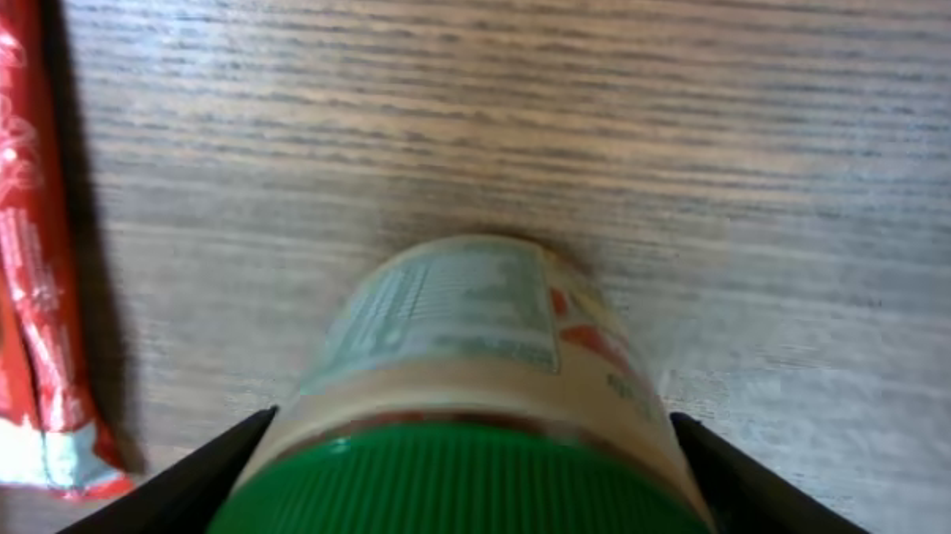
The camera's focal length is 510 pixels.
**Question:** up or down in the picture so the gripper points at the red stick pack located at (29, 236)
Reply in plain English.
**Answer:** To line up on the red stick pack located at (29, 236), the camera view shows the gripper should go up.

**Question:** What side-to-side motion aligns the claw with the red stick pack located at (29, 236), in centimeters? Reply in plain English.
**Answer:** Measured left/right from the fingertips, the red stick pack located at (29, 236) sits 9.3 cm left.

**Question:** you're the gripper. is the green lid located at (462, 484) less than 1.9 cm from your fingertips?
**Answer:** No.

